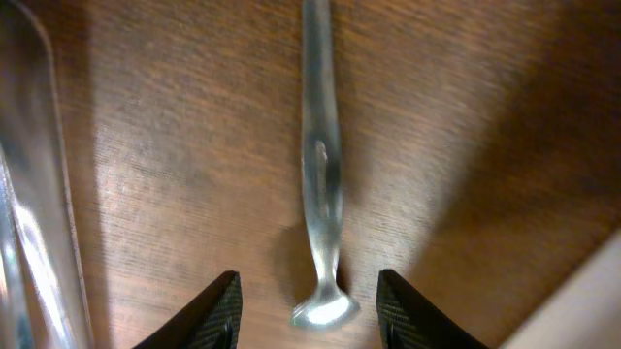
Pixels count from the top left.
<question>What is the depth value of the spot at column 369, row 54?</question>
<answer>About 83 millimetres</answer>
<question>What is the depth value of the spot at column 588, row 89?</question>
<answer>About 84 millimetres</answer>
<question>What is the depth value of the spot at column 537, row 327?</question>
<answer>About 131 millimetres</answer>
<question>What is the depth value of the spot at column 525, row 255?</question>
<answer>About 113 millimetres</answer>
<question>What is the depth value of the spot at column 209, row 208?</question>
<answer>About 111 millimetres</answer>
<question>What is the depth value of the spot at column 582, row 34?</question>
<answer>About 78 millimetres</answer>
